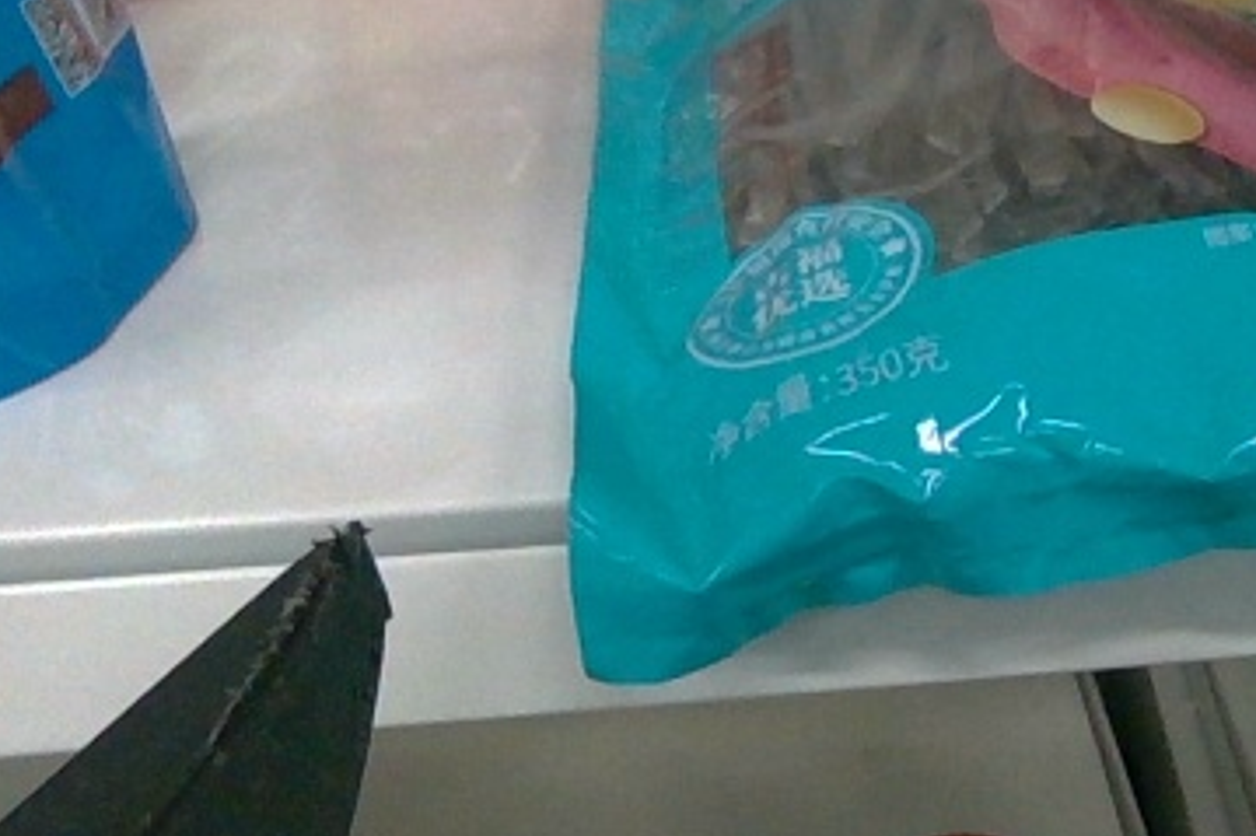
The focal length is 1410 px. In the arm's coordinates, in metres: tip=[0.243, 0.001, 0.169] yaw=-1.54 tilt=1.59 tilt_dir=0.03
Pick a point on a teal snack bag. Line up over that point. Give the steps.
Teal snack bag: at (1145, 173)
Going straight down, the gripper lands: below the picture
Error right in the picture ≈ 0.045 m
Error up in the picture ≈ 0.137 m
Picture right, in the arm's axes = (cos(yaw), sin(yaw)) = (cos(-1.54), sin(-1.54)) = (0.031, -1.000)
Picture up, in the arm's axes = (-sin(yaw), cos(yaw)) = (1.000, 0.031)
Move = error right × picture right + error up × picture up = 0.045 × (0.031, -1.000) + 0.137 × (1.000, 0.031) = (0.138, -0.041) m
New position = tip + move = (0.243, 0.001) + (0.138, -0.041) = (0.381, -0.040) m
Length of the move = √(0.138² + (-0.041)²) = 0.144 m
Lined up to begin with (within 0.02 m)? 0.144 ≥ 0.02, so no
